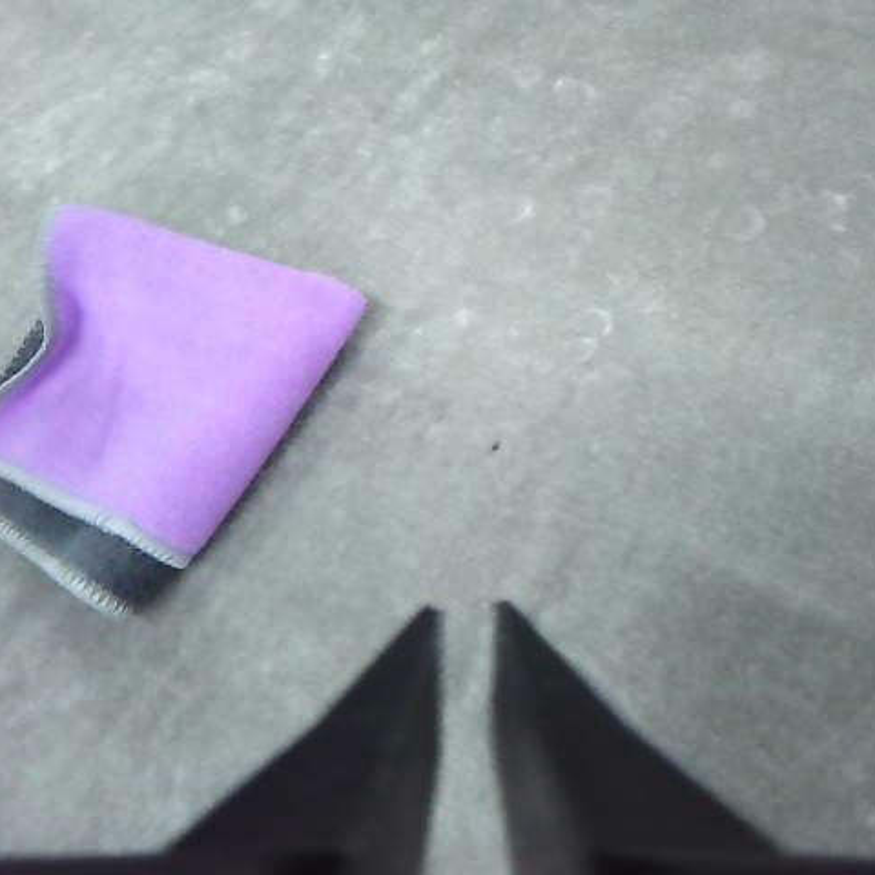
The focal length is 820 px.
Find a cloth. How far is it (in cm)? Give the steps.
Location: (170, 363)
Endpoints: (23, 552), (219, 249)
Size in the image = √((219 − 23)² + (552 − 249)²) = 361 px
Actual size ≈ 12.7 cm
Depth = focal length × actual size / size in the image = 820 × 12.7 / 361 = 28.8 cm
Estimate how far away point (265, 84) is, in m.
0.399
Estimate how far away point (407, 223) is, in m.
0.332
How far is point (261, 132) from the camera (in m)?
0.383
